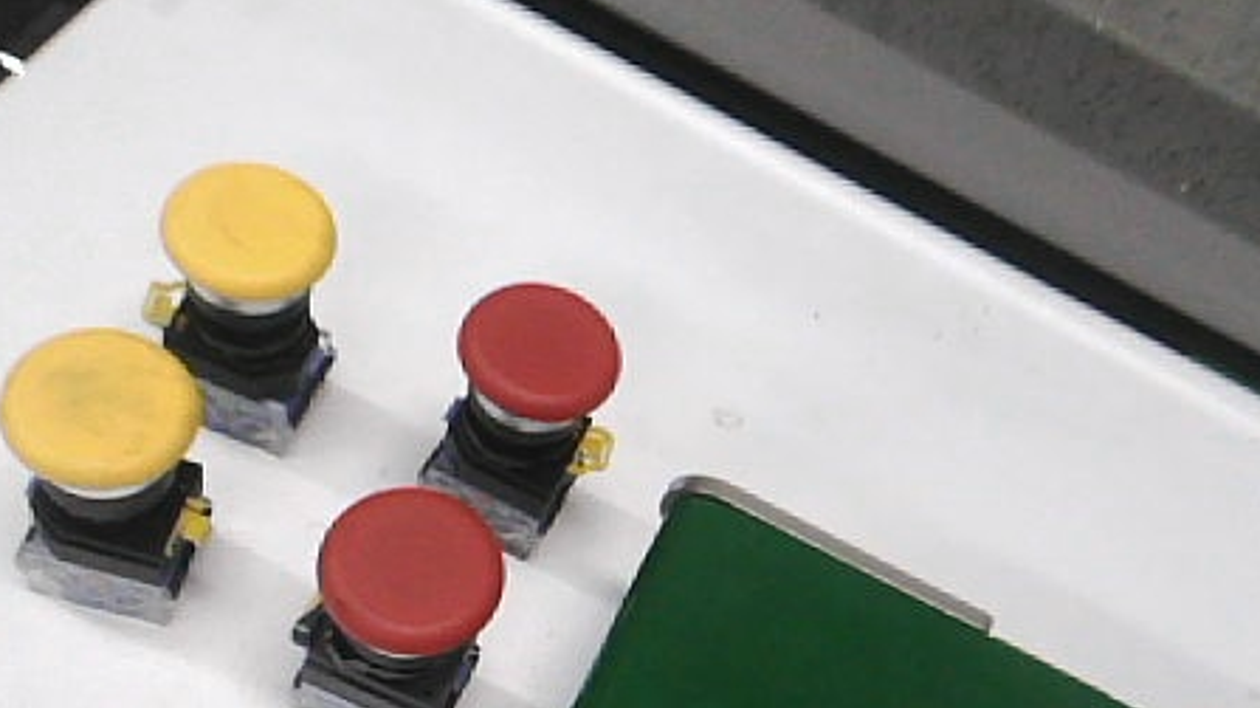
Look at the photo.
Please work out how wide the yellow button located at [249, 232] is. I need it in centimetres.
3.6 cm
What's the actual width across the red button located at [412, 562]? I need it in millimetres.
36 mm
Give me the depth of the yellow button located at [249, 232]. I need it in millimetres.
309 mm
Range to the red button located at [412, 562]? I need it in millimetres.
282 mm
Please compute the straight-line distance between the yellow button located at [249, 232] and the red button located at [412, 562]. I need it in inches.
3.5 in
